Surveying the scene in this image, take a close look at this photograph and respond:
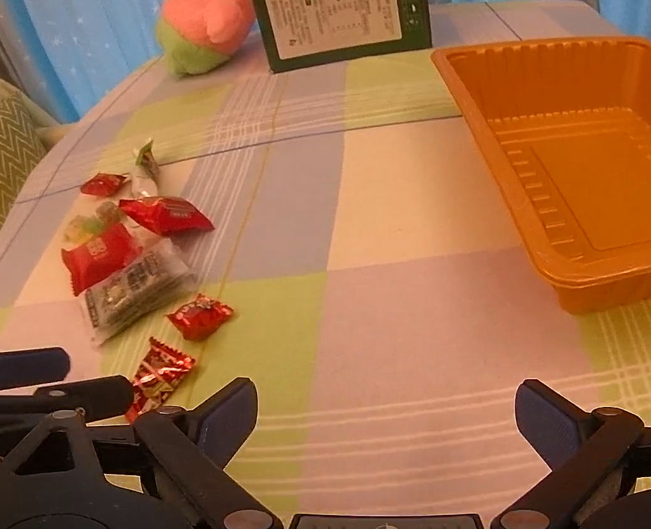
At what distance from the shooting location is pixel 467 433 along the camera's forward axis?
0.203 m

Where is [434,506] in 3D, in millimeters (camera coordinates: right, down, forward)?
(45, 105, 183)

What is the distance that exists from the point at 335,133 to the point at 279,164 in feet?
0.199

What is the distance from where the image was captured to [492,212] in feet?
0.994

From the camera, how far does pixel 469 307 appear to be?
253 millimetres

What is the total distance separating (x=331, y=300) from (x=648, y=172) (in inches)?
10.12

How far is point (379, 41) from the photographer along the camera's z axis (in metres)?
0.524

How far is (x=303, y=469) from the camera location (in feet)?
0.690

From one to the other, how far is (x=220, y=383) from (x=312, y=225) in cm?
13.2

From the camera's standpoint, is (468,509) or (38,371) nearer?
(468,509)

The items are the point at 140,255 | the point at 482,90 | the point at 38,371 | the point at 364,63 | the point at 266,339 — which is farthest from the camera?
the point at 364,63

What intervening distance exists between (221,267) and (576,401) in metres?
0.239

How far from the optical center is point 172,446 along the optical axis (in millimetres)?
79

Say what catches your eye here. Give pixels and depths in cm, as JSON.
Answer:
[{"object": "green box", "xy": [342, 12], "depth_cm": 50.3}]

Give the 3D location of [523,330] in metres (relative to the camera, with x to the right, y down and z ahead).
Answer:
(0.104, 0.035, 0.234)

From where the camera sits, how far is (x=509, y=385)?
8.45 inches

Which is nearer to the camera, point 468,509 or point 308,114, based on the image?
point 468,509

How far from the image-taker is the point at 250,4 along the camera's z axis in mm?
597
